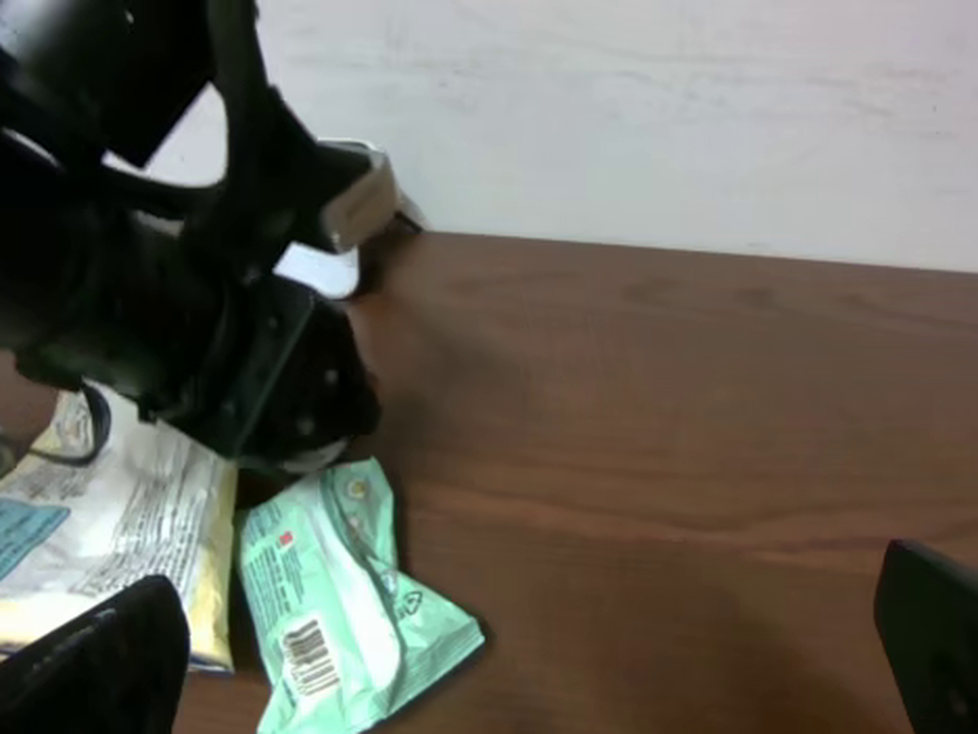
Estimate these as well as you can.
### fingertips to the green packet, forward component along the gripper's axis only, in inches?
4.4 inches.

